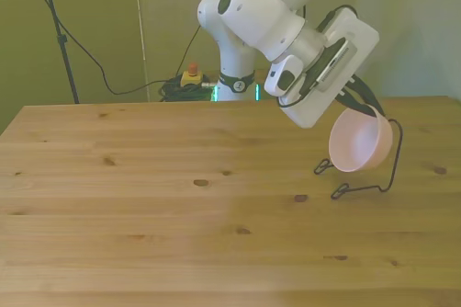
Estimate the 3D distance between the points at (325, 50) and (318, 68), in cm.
3.1
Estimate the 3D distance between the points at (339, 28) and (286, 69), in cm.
11.1
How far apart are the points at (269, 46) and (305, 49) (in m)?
0.055
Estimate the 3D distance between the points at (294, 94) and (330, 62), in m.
0.080
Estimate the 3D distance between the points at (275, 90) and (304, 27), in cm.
10.8
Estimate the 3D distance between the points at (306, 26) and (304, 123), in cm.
15.9
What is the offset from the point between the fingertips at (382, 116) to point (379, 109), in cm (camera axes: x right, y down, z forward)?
-1.2, -1.1, -1.4
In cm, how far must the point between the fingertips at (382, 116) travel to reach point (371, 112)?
3.0
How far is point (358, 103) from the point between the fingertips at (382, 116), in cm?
5.7
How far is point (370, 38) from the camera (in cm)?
59.8
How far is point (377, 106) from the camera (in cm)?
62.6
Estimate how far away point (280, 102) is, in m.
0.616
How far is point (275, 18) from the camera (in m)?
0.562
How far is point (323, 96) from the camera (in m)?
0.611
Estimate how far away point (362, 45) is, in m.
0.599
